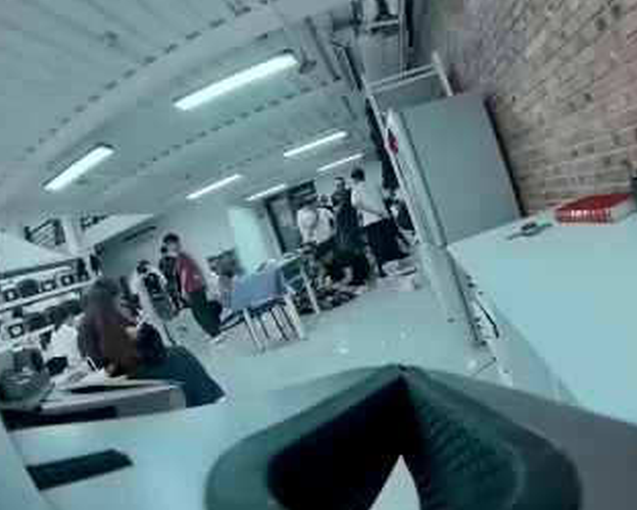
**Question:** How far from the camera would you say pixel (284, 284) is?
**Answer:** 315.7 cm

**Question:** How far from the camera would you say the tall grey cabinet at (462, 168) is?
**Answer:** 152.8 cm

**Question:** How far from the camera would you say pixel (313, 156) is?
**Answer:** 433.1 cm

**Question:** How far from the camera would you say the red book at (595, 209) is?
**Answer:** 67.0 cm

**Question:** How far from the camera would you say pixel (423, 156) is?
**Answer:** 156.2 cm

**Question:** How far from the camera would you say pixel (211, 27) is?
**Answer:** 227.2 cm

